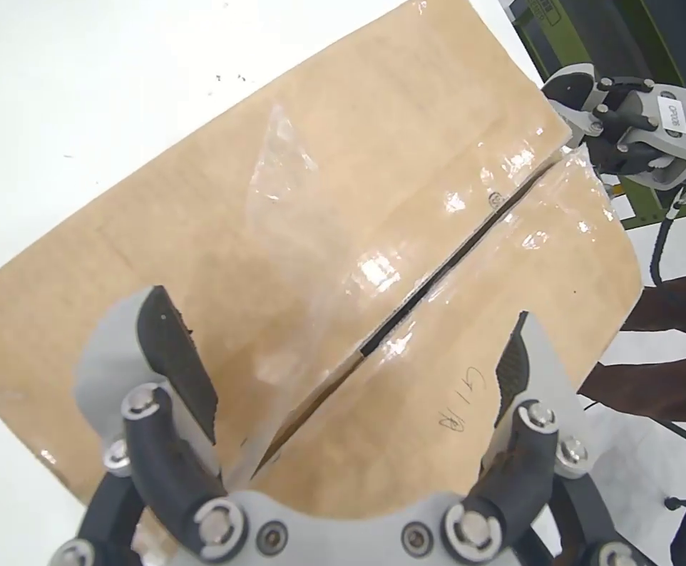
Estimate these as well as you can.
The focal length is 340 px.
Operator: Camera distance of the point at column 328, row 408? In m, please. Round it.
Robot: It's roughly 0.15m from the lens.
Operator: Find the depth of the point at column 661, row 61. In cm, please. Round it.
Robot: Estimated at 83cm.
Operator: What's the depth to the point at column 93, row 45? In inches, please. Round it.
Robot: The point at column 93, row 45 sits about 11in away.
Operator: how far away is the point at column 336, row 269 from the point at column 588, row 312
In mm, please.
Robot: Just about 168mm.
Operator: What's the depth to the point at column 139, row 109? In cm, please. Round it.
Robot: About 29cm.
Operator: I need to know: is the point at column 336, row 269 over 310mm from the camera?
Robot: Nope
